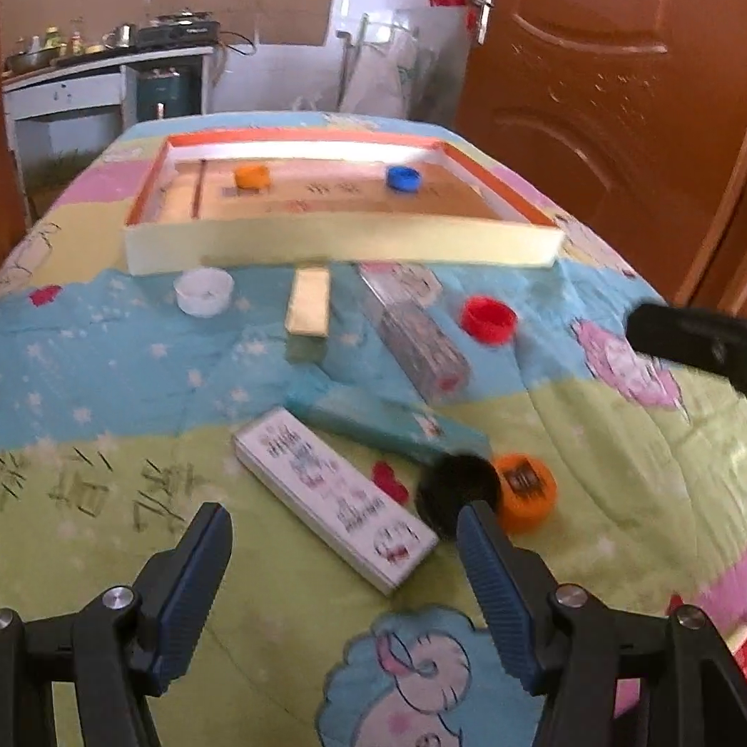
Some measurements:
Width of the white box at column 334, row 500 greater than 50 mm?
no
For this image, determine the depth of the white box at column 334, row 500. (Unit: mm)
The camera is 141 mm from the white box at column 334, row 500.
